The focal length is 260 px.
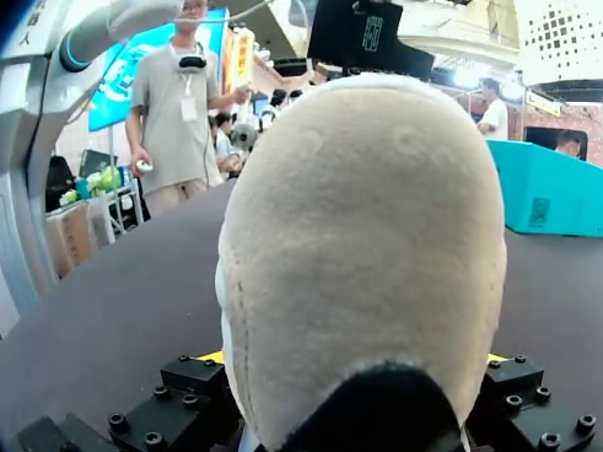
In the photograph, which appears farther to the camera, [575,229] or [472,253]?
[575,229]

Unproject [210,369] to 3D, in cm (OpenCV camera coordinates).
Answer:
(-3.2, 4.5, 7.3)

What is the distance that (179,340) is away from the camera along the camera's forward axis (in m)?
0.149

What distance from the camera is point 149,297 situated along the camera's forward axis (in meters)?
0.200

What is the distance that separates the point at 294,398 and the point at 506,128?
294.3 cm

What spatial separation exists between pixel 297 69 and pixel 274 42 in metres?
1.139

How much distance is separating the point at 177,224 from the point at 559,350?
19.79 inches

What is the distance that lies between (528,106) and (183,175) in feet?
22.223

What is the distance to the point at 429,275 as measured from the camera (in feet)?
0.146

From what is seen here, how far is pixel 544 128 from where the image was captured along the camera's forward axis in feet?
11.285

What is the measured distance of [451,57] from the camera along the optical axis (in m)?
4.532

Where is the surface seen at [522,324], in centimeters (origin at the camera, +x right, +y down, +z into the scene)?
(15.3, 6.8, 12.2)

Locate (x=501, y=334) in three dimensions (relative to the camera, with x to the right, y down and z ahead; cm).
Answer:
(12.9, 7.0, 12.1)

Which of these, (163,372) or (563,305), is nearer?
(163,372)

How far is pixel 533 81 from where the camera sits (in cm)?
347.9

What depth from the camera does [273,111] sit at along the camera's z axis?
2.959m

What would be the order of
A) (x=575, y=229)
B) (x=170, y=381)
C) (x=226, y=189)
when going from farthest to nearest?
(x=226, y=189)
(x=575, y=229)
(x=170, y=381)

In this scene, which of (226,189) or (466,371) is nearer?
(466,371)

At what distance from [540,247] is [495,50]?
6.891 m

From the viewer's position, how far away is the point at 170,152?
3.084ft

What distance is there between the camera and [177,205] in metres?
0.552

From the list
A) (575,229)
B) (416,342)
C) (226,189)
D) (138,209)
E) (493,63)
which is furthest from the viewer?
(493,63)

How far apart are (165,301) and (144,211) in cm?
213.8
